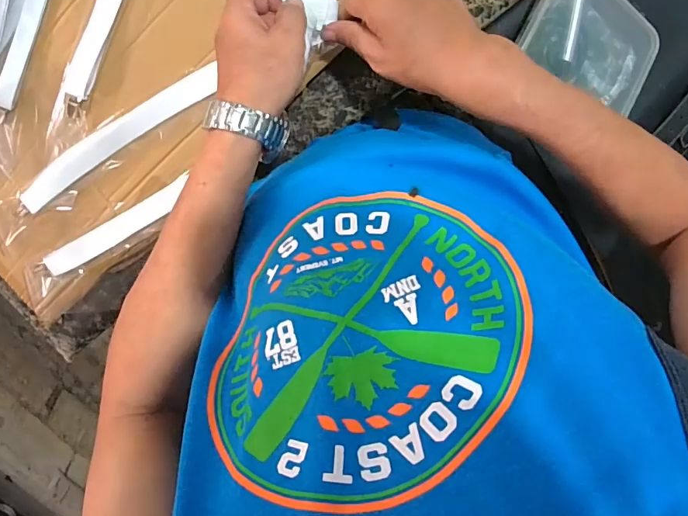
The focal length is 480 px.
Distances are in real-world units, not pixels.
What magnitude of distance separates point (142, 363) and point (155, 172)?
0.229m

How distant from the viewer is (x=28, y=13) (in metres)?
0.359

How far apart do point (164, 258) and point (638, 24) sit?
0.539 meters

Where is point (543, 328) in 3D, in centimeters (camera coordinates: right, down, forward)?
(9.1, 3.4, 20.3)

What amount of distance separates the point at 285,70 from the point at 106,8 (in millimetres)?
223

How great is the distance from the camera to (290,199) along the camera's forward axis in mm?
334

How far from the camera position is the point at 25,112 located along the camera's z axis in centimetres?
41.5

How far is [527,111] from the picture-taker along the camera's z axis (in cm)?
29.9

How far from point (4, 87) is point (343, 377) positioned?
1.472ft

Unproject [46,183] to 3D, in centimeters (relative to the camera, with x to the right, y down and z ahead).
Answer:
(-32.1, -7.5, 44.1)

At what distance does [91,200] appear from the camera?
0.462 metres

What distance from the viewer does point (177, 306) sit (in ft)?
1.028

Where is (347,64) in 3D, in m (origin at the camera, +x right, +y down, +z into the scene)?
(0.007, -0.191, 0.446)

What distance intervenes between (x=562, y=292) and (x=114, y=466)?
11.03 inches

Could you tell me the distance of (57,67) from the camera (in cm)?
39.7

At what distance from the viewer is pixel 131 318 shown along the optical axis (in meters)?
0.313

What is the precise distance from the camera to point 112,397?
30.2 centimetres
